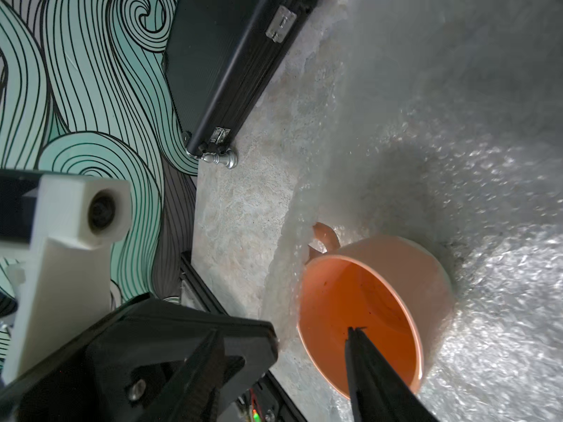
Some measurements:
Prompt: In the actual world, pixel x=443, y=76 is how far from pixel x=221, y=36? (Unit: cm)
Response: 24.7 cm

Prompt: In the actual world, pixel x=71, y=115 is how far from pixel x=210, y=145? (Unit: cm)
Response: 26.4 cm

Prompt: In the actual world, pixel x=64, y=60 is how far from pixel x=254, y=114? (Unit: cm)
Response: 33.3 cm

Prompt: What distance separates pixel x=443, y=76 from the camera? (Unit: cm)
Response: 18.3 cm

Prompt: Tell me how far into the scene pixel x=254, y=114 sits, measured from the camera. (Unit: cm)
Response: 34.8 cm

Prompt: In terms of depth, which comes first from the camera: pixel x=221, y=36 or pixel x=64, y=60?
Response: Pixel x=221, y=36

